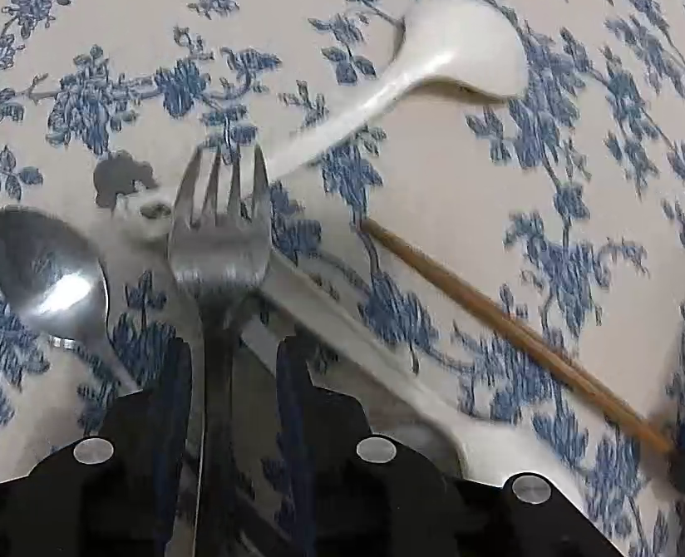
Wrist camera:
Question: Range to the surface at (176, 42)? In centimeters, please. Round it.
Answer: Roughly 17cm

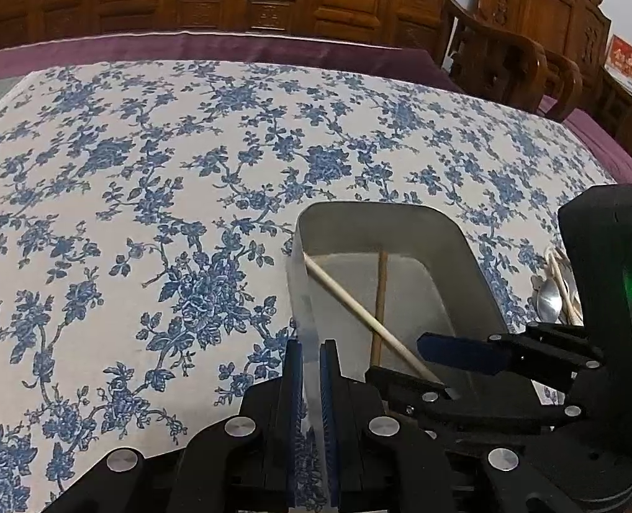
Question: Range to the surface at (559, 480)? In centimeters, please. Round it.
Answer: Roughly 8cm

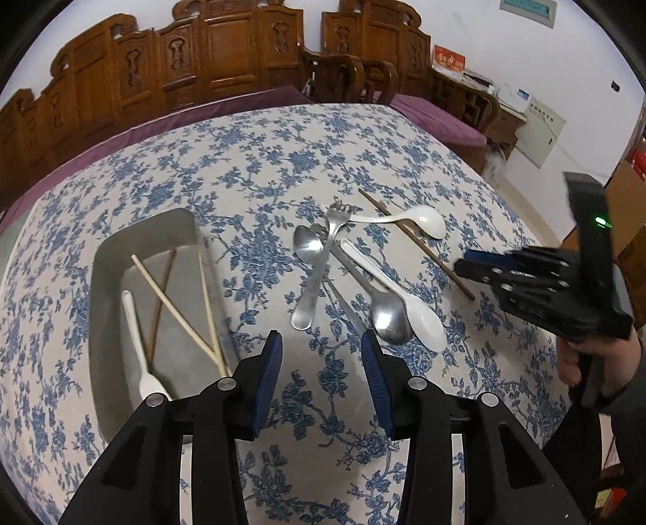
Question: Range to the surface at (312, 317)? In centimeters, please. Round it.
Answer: Roughly 22cm

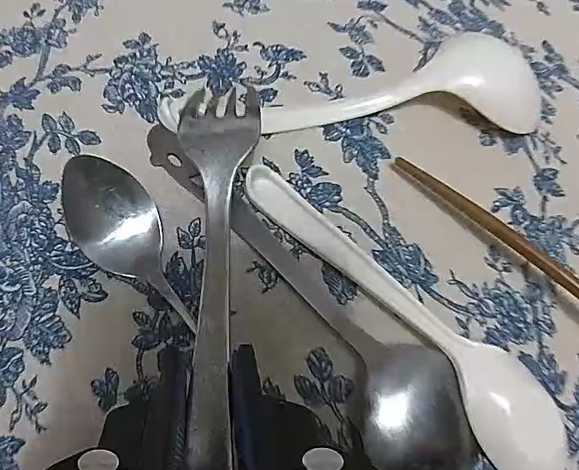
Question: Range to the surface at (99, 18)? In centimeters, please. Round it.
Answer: Roughly 21cm

